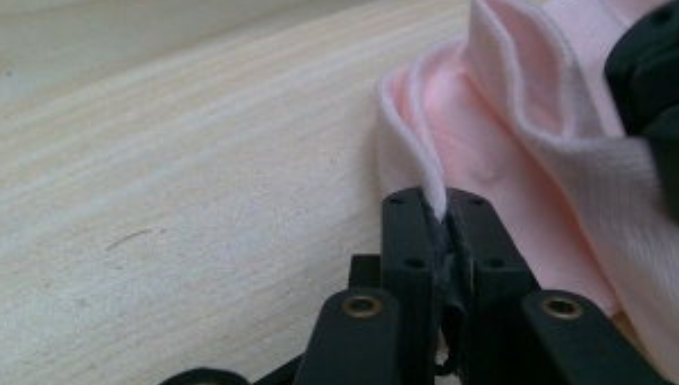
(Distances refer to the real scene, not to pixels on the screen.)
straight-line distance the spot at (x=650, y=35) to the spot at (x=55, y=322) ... 12.0 centimetres
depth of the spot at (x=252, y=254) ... 11.2 centimetres
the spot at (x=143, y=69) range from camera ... 13.4 centimetres
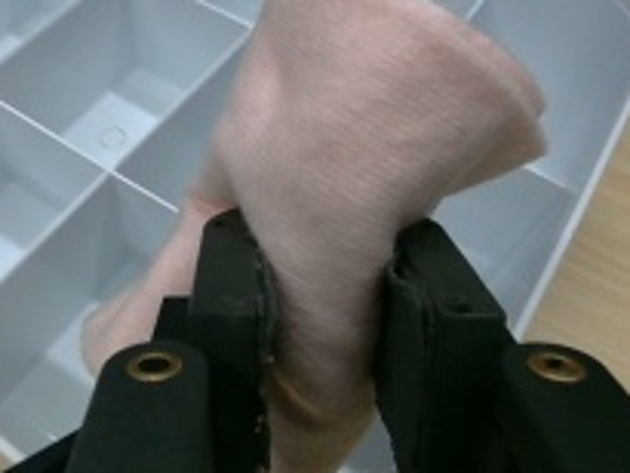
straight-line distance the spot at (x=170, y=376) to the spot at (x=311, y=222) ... 2.9 centimetres
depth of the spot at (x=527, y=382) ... 6.8 centimetres
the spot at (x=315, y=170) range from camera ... 8.4 centimetres
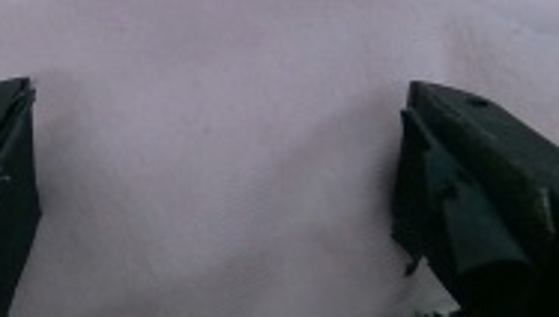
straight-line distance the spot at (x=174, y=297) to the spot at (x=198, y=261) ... 0.6 centimetres
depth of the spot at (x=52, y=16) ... 10.9 centimetres
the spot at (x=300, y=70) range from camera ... 10.4 centimetres
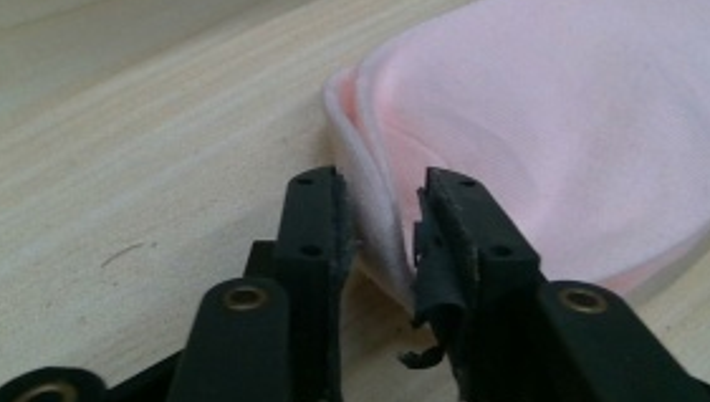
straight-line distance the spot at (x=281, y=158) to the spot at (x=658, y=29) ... 10.5 centimetres
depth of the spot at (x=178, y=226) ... 12.3 centimetres
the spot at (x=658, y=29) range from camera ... 14.6 centimetres
